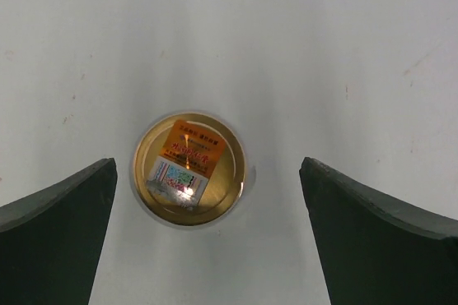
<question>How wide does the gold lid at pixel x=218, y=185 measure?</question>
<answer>6.5 cm.</answer>
